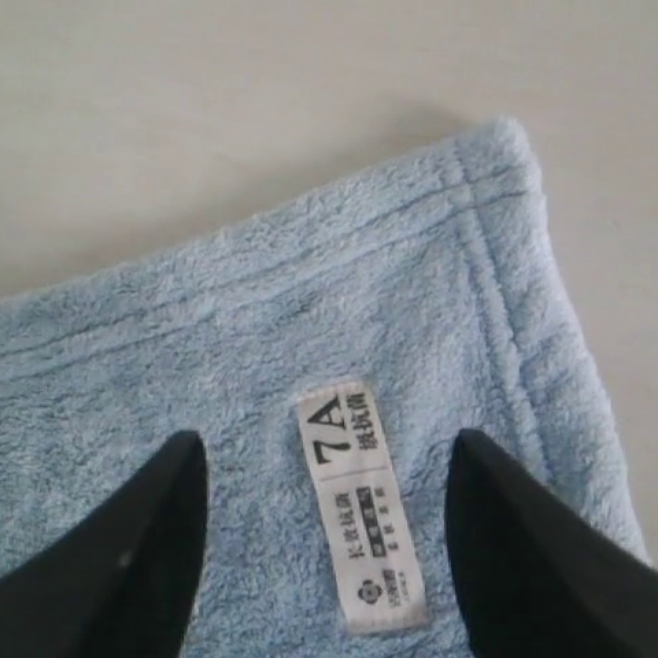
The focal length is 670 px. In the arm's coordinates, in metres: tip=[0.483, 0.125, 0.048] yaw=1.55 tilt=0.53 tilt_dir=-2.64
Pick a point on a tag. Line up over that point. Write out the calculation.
Tag: at (363, 501)
Going straight down, the gripper lands at: (373, 453)
Error right in the picture ≈ -0.002 m
Error up in the picture ≈ -0.011 m
Picture right, in the arm's axes = (cos(yaw), sin(yaw)) = (cos(1.55), sin(1.55)) = (0.021, 1.000)
Picture up, in the arm's axes = (-sin(yaw), cos(yaw)) = (-1.000, 0.021)
Move = error right × picture right + error up × picture up = -0.002 × (0.021, 1.000) + (-0.011) × (-1.000, 0.021) = (0.011, -0.002) m
Target = tip + move = (0.483, 0.125) + (0.011, -0.002) = (0.494, 0.123) m
Distance to move = √(0.011² + (-0.002)²) = 0.011 m
Already lined up (within 0.02 m)? 0.011 < 0.02, so yes
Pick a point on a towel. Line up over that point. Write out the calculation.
Towel: at (170, 357)
Going straight down, the gripper lands at: (373, 453)
Error right in the picture ≈ -0.053 m
Error up in the picture ≈ 0.022 m
Picture right, in the arm's axes = (cos(yaw), sin(yaw)) = (cos(1.55), sin(1.55)) = (0.021, 1.000)
Picture up, in the arm's axes = (-sin(yaw), cos(yaw)) = (-1.000, 0.021)
Move = error right × picture right + error up × picture up = -0.053 × (0.021, 1.000) + 0.022 × (-1.000, 0.021) = (-0.023, -0.053) m
Target = tip + move = (0.483, 0.125) + (-0.023, -0.053) = (0.460, 0.072) m
Distance to move = √((-0.023)² + (-0.053)²) = 0.058 m
Already lined up (within 0.02 m)? 0.058 ≥ 0.02, so no
